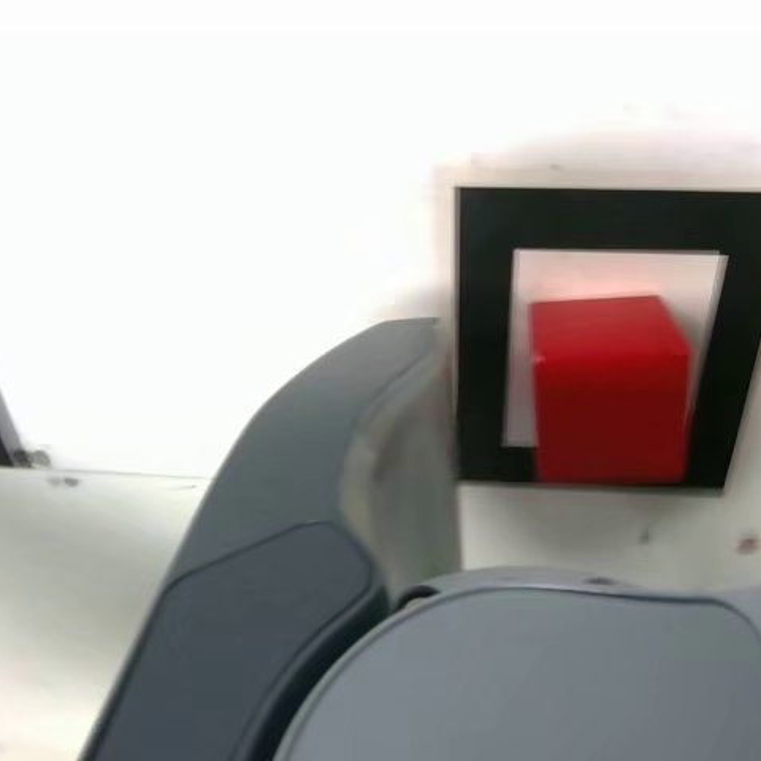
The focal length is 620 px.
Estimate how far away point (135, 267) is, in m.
0.202
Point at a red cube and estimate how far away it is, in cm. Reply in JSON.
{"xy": [609, 355], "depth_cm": 16.1}
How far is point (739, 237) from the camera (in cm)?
18.3
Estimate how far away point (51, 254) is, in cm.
20.2
